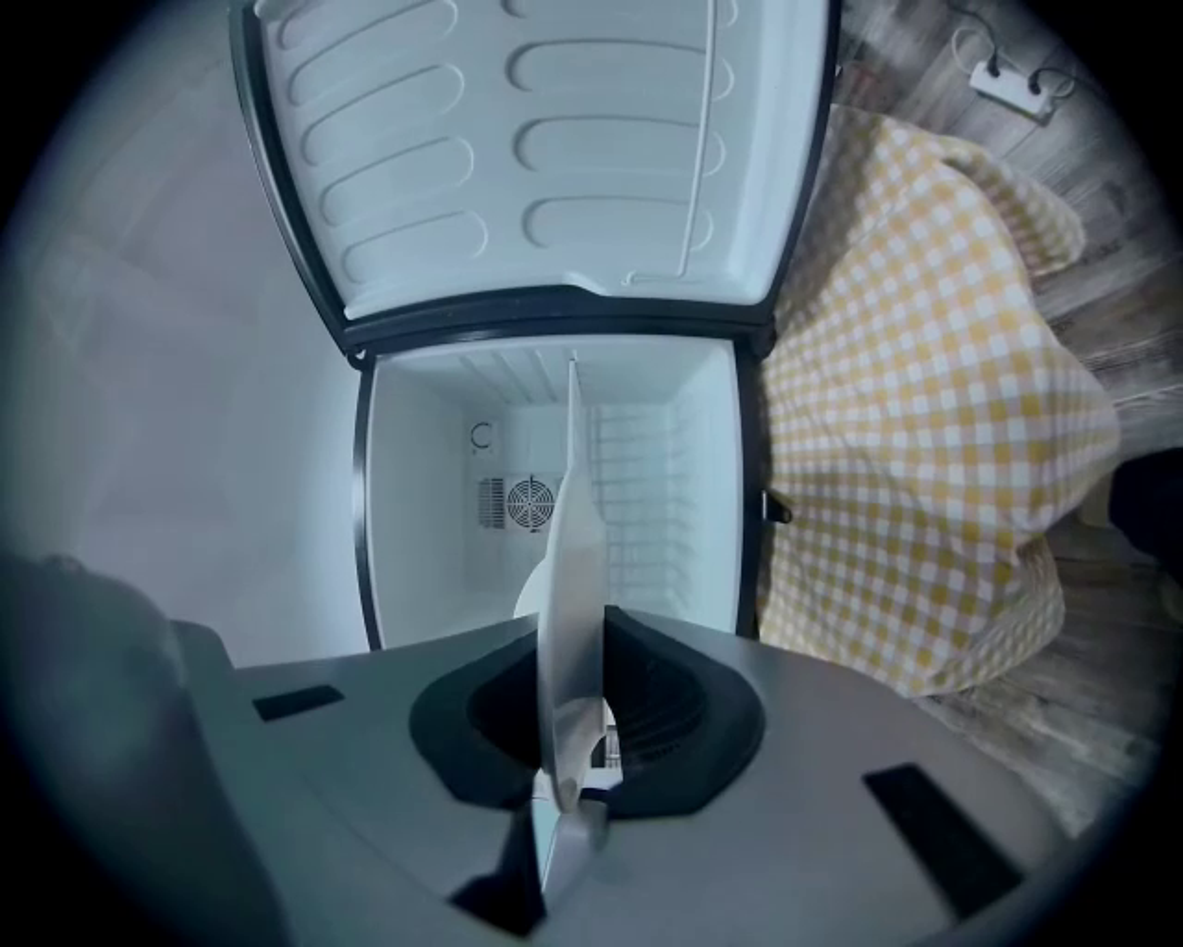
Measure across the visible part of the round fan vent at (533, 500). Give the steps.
Actual size ≈ 8.4 cm
Endpoints: (513, 521), (547, 487)
Apparent size = √((547 − 513)² + (521 − 487)²) = 48 px
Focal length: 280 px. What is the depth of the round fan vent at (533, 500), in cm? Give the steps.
Distance from the camera = focal length × actual size ÷ apparent size = 280 × 8.4 ÷ 48 = 49.0 cm
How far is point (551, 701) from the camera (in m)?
0.07
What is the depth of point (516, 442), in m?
0.48
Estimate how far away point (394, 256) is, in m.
0.18
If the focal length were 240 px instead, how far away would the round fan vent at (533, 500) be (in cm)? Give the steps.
Distance from the camera = focal length × actual size ÷ apparent size = 240 × 8.4 ÷ 48 = 42.0 cm
